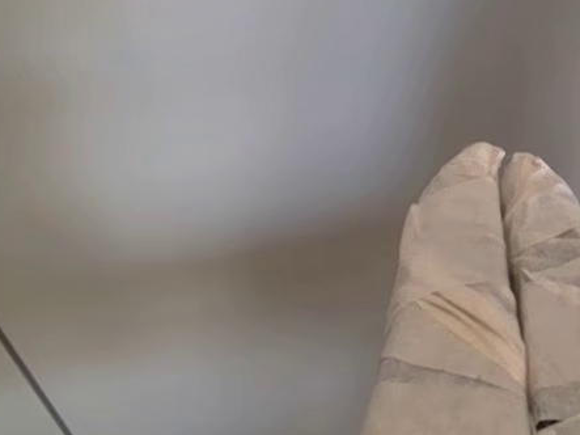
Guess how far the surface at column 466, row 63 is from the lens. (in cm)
~48.7 centimetres.
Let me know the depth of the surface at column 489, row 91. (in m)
~0.507 metres.
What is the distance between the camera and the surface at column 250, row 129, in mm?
~478 millimetres.
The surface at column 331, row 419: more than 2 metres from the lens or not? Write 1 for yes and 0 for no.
0
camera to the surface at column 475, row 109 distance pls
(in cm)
~51.6 centimetres.
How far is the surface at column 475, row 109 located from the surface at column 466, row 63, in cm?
~3.9 centimetres.
